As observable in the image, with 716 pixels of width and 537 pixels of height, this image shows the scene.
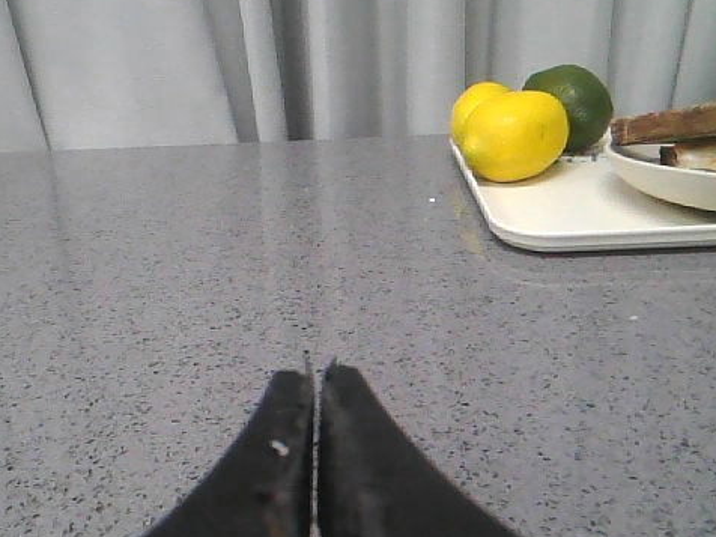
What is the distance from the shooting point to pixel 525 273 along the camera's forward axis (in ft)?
1.300

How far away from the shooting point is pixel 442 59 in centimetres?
68.7

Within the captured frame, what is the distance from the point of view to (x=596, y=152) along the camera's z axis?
23.34 inches

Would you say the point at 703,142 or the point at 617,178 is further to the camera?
the point at 617,178

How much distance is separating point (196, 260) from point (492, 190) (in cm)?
21.3

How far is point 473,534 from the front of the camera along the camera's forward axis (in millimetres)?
72

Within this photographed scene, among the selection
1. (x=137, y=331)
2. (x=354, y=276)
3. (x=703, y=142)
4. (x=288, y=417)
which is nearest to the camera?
(x=288, y=417)

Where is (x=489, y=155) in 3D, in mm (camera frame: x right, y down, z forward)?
(90, -77, 511)

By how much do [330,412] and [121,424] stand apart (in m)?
0.202

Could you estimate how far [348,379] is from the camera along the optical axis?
0.113 meters

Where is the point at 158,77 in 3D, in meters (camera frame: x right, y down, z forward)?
(-0.190, -0.183, 0.690)

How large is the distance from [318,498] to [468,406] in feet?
0.607

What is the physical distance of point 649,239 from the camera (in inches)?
16.15

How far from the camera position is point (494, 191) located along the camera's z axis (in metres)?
0.517

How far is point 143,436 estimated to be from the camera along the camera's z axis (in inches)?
10.75

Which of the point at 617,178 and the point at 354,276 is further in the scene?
the point at 617,178

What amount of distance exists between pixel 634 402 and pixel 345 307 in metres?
0.140

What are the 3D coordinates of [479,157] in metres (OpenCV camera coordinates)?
(0.084, -0.077, 0.515)

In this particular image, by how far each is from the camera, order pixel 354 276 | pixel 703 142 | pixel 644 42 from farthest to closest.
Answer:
pixel 644 42
pixel 703 142
pixel 354 276

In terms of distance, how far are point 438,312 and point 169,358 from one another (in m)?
0.128

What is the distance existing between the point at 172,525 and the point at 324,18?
0.661m

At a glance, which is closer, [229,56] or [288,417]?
[288,417]

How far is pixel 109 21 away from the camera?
671 millimetres
